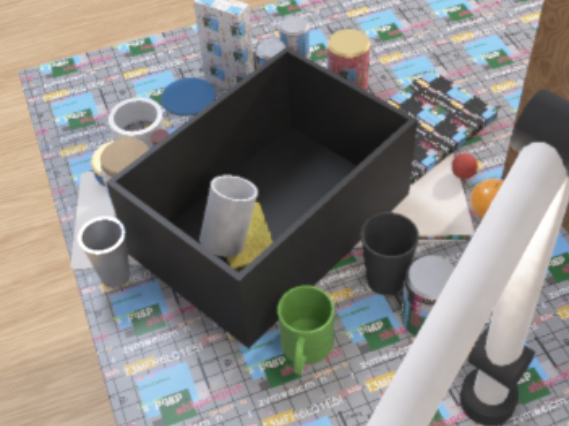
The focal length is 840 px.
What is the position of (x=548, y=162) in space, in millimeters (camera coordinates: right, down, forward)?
(214, -41, 682)

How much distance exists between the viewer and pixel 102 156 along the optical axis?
1.262 meters

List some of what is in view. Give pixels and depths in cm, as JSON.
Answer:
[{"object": "coaster", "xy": [187, 96], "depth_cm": 153.8}, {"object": "cup", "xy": [112, 259], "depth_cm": 121.4}]

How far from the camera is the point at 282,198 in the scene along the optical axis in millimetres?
1371

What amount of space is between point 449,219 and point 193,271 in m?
0.430

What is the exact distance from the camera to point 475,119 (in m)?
1.447

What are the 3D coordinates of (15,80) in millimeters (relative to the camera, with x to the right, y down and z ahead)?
(-886, -437, 2785)

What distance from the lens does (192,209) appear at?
53.69 inches

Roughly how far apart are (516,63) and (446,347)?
101.8cm

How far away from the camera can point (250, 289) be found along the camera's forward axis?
1.104m

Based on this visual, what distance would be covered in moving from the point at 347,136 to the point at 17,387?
116.2 cm

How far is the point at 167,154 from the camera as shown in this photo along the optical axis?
124.6 cm

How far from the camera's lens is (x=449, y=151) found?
4.634 ft

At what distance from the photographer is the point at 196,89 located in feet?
5.079

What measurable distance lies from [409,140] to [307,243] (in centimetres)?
23.4
